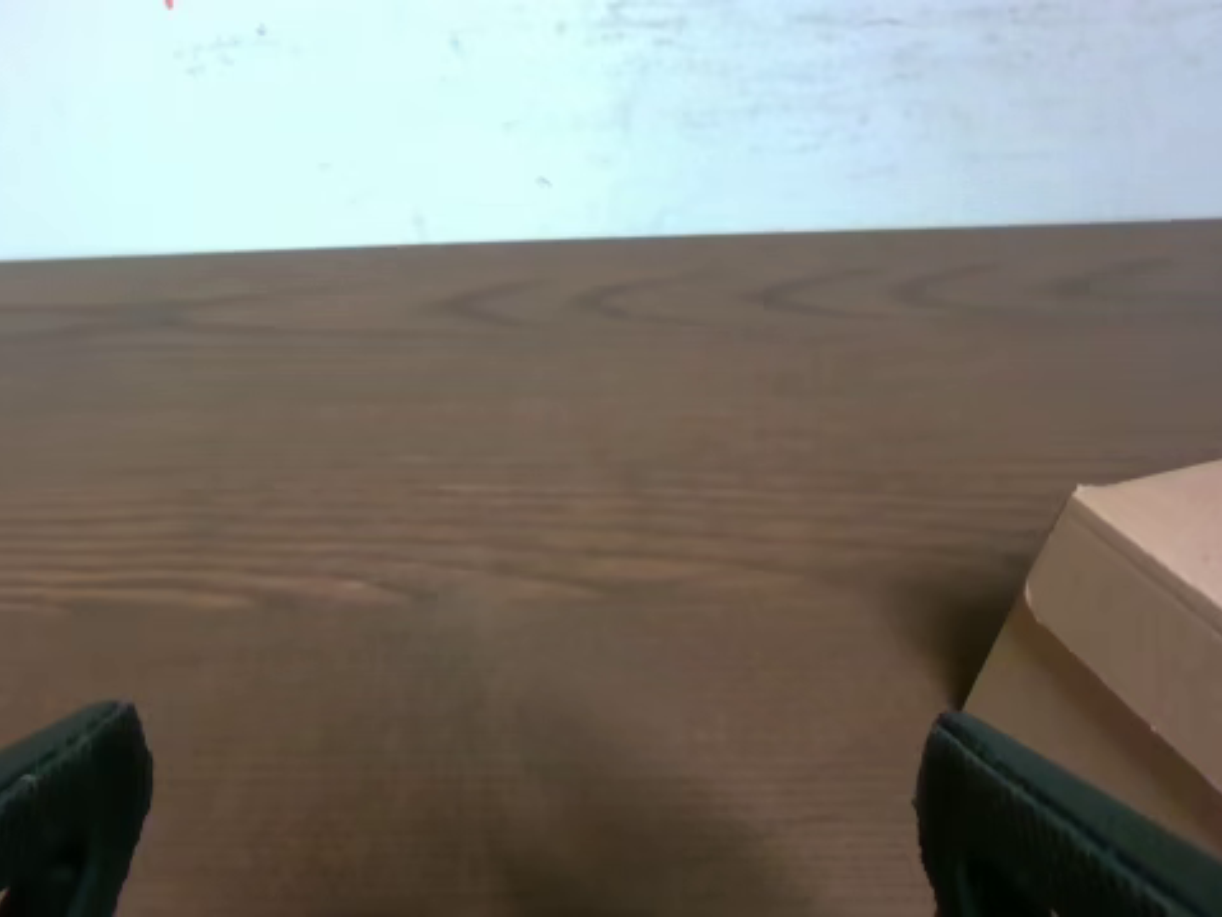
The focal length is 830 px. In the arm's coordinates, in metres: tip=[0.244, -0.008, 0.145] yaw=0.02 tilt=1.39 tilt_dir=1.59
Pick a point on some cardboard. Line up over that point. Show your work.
Cardboard: pixel (1157, 676)
Where the gripper would land: below the image
Offset right in the image ≈ 0.150 m
Offset up in the image ≈ 0.071 m
Image right, in the arm's axes = (cos(yaw), sin(yaw)) = (cos(0.02), sin(0.02)) = (1.000, 0.020)
Image up, in the arm's axes = (-sin(yaw), cos(yaw)) = (-0.020, 1.000)
Move = offset right · image right + offset up · image up = 0.150 · (1.000, 0.020) + 0.071 · (-0.020, 1.000) = (0.149, 0.074) m
Goal = tip + move = (0.244, -0.008) + (0.149, 0.074) = (0.393, 0.066) m
Distance to move = √(0.149² + 0.074²) = 0.166 m
Already lined up (within 0.02 m)? 0.166 ≥ 0.02, so no
